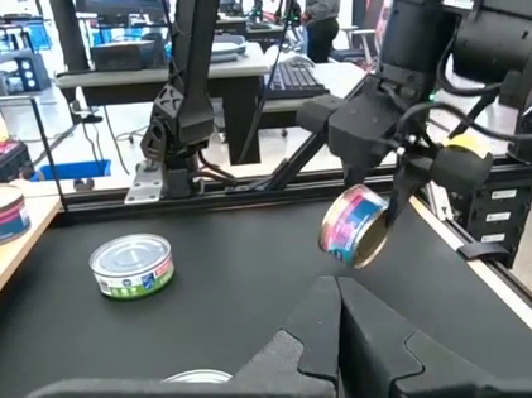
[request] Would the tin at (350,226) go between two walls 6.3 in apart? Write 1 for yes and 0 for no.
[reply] 1
